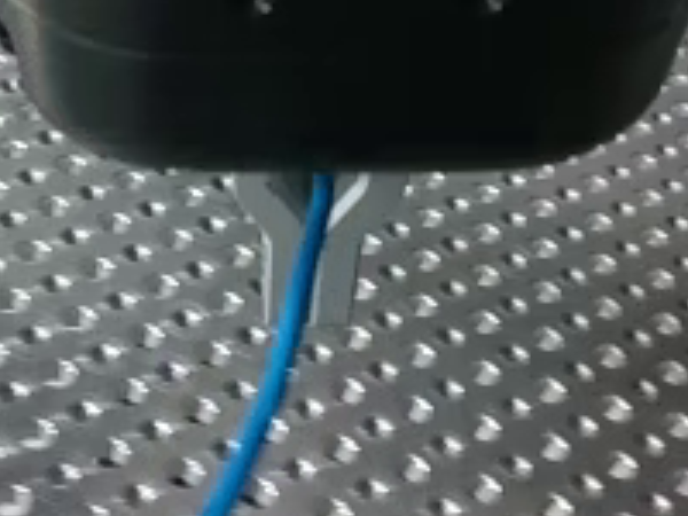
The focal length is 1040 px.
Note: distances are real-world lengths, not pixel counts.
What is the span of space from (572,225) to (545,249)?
1.6 centimetres

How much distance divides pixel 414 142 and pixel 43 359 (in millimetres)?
215

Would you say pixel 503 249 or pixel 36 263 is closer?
pixel 36 263

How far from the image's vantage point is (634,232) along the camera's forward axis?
38.1cm

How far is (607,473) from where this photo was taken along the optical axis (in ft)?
1.02

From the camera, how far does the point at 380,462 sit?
29.1 cm

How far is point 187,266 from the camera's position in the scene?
320 millimetres

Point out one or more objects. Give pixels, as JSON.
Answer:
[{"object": "blue cable", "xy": [245, 452]}]

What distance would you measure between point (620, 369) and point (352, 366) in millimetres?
87

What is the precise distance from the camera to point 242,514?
27.1 cm

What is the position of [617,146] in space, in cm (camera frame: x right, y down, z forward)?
(10.3, -4.3, 41.2)

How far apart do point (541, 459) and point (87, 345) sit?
5.23 inches

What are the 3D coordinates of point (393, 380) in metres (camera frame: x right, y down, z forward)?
(0.014, 0.036, 0.311)

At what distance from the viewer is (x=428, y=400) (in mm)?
309

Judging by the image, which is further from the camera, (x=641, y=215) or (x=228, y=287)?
(x=641, y=215)

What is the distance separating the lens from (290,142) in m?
0.09

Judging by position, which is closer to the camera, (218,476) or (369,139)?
(369,139)

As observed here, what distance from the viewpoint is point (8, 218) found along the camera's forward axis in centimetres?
31.6
